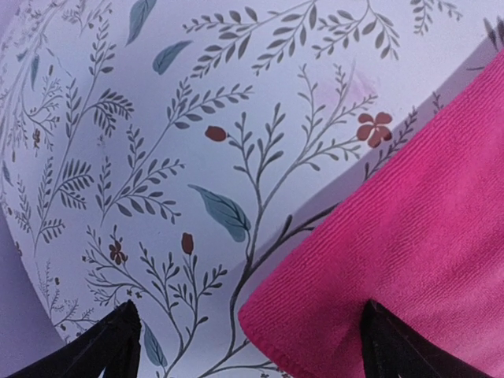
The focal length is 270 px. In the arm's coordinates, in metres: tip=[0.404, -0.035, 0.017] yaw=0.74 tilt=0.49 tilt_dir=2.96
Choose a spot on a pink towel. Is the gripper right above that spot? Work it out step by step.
Pink towel: pixel (413, 243)
Where the gripper would land: (255, 313)
Offset right in the picture ≈ 0.059 m
Offset up in the picture ≈ 0.030 m
Picture right, in the arm's axes = (cos(yaw), sin(yaw)) = (cos(0.74), sin(0.74)) = (0.738, 0.674)
Picture up, in the arm's axes = (-sin(yaw), cos(yaw)) = (-0.674, 0.738)
Move = offset right × picture right + offset up × picture up = 0.059 × (0.738, 0.674) + 0.030 × (-0.674, 0.738) = (0.023, 0.062) m
New position = tip + move = (0.404, -0.035) + (0.023, 0.062) = (0.427, 0.027) m
Length of the move = √(0.023² + 0.062²) = 0.066 m
Lined up (within 0.02 m)? 0.066 ≥ 0.02, so no
